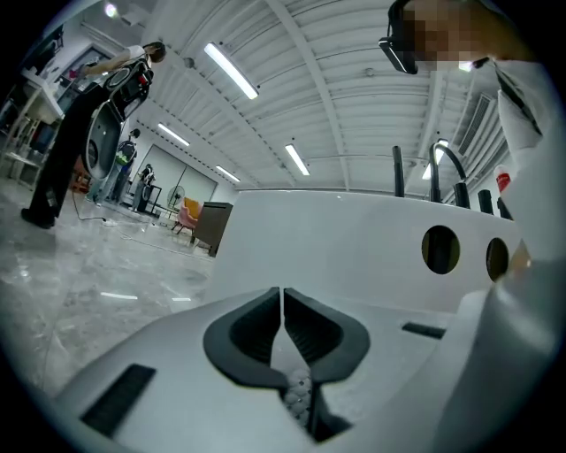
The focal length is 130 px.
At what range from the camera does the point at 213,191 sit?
579.6cm

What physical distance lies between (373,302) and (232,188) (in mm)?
6545

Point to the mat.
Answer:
(298, 394)

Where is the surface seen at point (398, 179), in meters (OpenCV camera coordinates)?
(0.324, -0.128, 0.294)

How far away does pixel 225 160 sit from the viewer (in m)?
4.638

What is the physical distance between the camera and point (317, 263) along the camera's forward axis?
1.087ft

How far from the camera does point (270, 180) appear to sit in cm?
556.0

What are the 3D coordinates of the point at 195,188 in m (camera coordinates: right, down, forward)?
(-3.917, -1.628, 5.186)

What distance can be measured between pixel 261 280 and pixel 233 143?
445.7 centimetres

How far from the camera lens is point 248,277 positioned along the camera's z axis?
1.392 feet

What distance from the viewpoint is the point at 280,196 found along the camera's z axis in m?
0.445

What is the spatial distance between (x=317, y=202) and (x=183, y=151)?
256.52 inches

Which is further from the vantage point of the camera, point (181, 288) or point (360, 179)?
point (360, 179)

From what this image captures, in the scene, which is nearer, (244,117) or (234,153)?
(244,117)

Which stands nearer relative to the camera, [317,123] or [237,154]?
[317,123]

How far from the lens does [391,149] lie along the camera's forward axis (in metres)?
2.237

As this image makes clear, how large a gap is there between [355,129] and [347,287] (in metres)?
3.107

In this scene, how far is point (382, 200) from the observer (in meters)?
0.286
